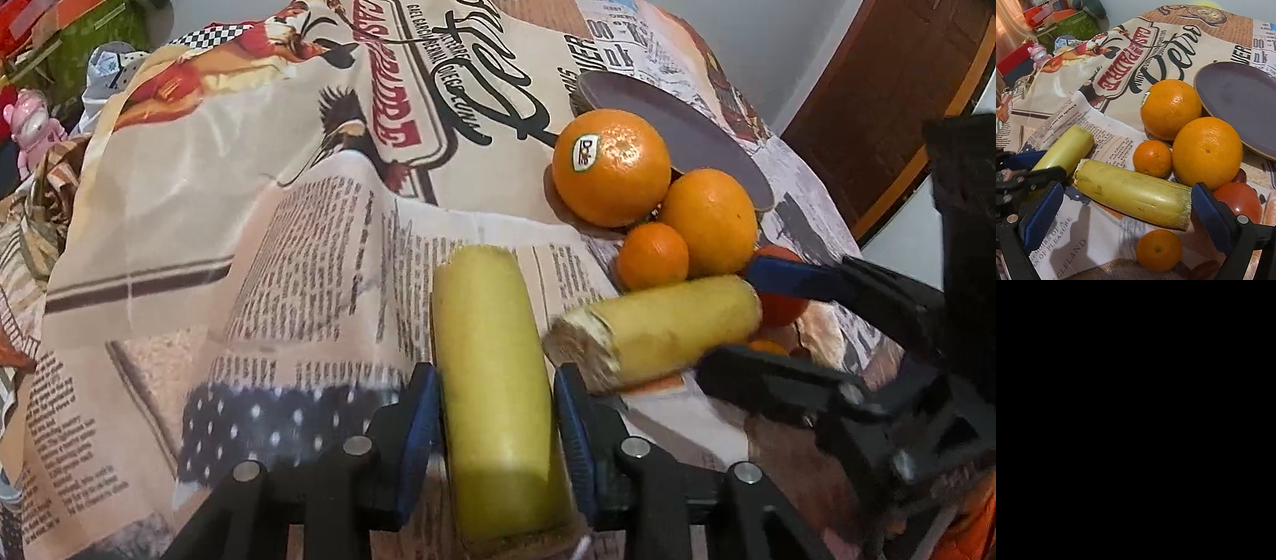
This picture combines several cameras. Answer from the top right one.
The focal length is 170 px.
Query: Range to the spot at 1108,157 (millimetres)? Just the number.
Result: 178
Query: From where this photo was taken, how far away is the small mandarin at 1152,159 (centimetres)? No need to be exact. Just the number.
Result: 14
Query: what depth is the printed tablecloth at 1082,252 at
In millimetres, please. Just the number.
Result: 110
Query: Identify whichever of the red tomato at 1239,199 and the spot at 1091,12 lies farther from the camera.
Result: spot at 1091,12
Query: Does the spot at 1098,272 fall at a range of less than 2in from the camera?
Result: No.
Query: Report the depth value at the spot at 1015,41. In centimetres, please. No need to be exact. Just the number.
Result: 105
